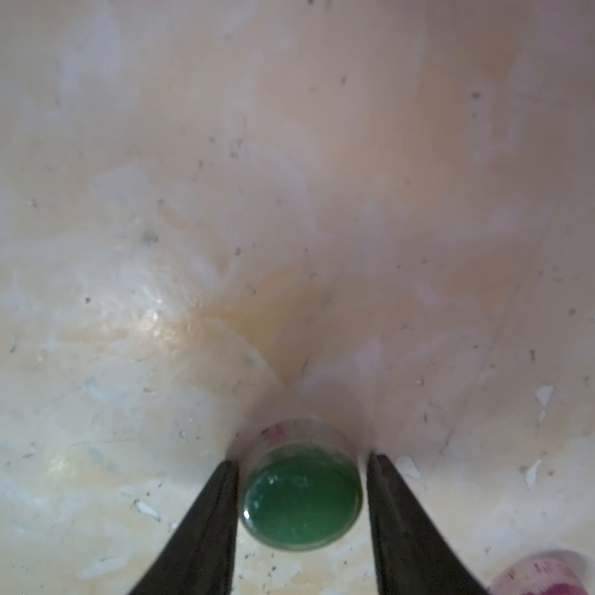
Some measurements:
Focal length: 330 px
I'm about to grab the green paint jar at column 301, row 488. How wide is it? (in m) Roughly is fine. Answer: Approx. 0.03 meters
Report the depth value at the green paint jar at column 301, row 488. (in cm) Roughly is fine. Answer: Approx. 8 centimeters
